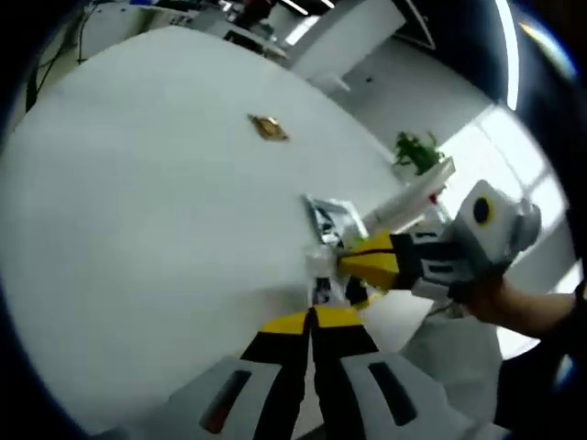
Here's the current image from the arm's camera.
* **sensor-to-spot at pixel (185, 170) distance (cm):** 15.3
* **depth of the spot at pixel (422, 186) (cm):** 24.0
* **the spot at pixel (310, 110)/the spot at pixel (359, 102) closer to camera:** spot at pixel (310, 110)
